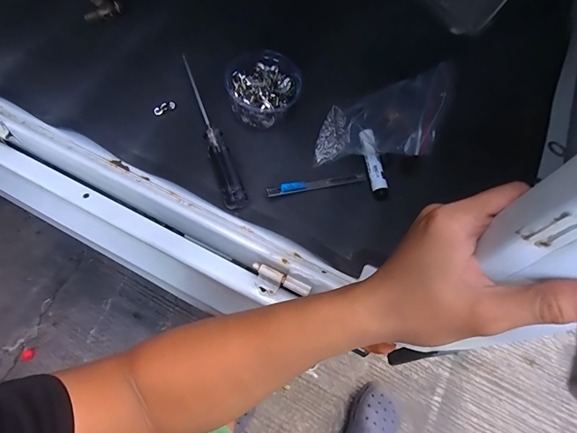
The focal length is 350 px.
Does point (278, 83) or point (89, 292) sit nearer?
point (278, 83)

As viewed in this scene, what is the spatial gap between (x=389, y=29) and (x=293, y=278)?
43.1 centimetres

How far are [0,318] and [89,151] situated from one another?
3.058 ft

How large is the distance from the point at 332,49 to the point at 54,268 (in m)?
1.030

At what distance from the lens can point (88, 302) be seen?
3.473 feet

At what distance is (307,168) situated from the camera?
42.0 centimetres

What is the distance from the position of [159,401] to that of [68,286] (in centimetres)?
99.8

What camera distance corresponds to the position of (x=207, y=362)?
0.282 m

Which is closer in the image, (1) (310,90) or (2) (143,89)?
(2) (143,89)

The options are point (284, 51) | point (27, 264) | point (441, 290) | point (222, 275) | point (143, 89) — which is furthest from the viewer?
point (27, 264)

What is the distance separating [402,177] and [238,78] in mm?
233

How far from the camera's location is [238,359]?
0.277 meters

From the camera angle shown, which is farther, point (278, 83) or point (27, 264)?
point (27, 264)

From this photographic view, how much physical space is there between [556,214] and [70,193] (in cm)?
50.0

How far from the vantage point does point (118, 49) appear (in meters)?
0.516

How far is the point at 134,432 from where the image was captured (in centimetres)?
27.1

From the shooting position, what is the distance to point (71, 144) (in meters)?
0.412

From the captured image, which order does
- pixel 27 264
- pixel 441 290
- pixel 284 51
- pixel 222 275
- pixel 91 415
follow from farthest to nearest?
pixel 27 264
pixel 284 51
pixel 222 275
pixel 91 415
pixel 441 290

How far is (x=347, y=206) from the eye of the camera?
0.417 m

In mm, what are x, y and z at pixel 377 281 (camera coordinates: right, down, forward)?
(63, 46, 256)

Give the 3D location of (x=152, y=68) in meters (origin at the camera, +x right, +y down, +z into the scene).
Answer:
(-0.208, -0.226, 0.510)

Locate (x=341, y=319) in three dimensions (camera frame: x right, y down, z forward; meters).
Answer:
(0.038, 0.076, 0.262)

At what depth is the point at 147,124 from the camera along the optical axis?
17.82 inches
